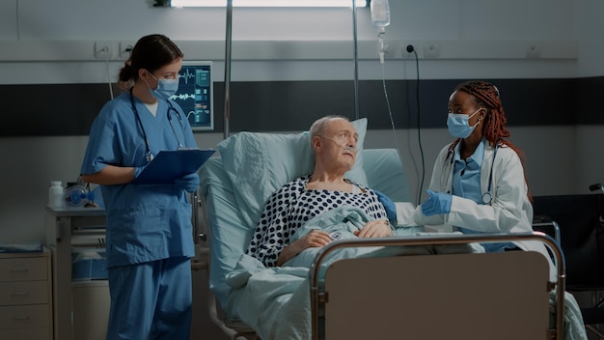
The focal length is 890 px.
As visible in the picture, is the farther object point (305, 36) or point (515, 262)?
point (305, 36)

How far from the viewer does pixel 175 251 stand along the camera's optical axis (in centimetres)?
327

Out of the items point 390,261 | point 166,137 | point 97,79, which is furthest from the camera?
point 97,79

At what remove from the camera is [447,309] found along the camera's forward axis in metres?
2.57

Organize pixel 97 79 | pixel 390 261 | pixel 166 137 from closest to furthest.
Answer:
pixel 390 261 < pixel 166 137 < pixel 97 79

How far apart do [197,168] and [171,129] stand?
26 cm

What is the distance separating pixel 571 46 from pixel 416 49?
875 millimetres

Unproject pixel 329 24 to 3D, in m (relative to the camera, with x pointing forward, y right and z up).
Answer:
(4.52, 0.14, 0.74)

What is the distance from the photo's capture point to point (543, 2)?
15.7 feet

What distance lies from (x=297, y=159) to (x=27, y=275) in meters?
1.29

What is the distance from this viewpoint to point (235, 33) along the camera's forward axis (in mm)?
4434

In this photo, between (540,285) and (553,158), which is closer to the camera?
(540,285)

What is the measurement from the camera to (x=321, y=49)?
14.7ft

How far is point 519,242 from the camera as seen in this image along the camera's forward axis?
3.15 metres

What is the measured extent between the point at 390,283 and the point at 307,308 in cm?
25

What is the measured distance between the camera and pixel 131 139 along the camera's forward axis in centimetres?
324

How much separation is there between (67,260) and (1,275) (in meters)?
0.32

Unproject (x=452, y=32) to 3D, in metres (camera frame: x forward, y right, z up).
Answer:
(4.67, 0.79, 0.72)

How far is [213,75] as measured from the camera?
4.38m

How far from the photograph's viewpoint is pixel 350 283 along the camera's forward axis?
2.51 metres

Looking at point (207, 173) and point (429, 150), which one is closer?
point (207, 173)

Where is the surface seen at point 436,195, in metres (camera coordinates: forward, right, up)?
(3.24, 0.49, -0.09)

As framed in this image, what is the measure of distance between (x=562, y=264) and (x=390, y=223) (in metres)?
1.10
